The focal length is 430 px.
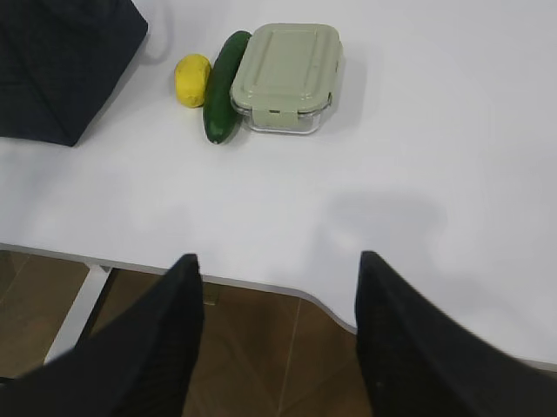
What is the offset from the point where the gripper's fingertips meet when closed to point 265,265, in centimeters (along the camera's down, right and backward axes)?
(3.8, -1.2, -25.1)

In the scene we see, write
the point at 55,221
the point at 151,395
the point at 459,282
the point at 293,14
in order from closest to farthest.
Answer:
the point at 151,395, the point at 459,282, the point at 55,221, the point at 293,14

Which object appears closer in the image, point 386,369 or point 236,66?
point 386,369

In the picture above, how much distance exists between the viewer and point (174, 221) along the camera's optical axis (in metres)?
0.412

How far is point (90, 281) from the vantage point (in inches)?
46.38

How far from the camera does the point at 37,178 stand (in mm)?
465

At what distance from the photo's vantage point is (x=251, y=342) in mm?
1040

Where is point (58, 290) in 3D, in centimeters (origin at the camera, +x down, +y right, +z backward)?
(27.2, -61.7, -119.8)

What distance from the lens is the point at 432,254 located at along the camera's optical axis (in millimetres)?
361

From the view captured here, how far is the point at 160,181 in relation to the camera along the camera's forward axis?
1.455 ft

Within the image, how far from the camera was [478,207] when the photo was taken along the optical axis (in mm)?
382

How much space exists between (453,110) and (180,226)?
30.6cm

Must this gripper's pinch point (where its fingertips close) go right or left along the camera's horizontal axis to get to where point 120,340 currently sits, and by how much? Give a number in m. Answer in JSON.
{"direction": "left", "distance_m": 0.028}

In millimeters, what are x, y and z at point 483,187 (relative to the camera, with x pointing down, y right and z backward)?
(-5, 186, -393)

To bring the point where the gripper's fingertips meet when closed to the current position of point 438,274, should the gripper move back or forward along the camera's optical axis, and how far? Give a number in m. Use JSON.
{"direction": "forward", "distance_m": 0.228}

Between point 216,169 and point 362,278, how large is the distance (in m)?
0.347

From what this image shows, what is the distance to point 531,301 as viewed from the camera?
329 mm

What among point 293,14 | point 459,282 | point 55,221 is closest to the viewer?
point 459,282

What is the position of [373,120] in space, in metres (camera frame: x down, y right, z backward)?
(-0.078, 0.100, -0.459)

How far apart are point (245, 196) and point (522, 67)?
34.0 cm

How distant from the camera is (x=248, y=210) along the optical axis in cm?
40.9

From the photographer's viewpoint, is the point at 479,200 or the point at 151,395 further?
the point at 479,200

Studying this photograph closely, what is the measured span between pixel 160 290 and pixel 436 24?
551 millimetres

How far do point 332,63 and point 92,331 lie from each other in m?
1.013

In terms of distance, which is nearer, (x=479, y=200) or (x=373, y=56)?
(x=479, y=200)

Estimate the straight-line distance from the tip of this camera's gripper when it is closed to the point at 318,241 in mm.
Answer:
263

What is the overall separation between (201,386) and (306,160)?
2.542 feet
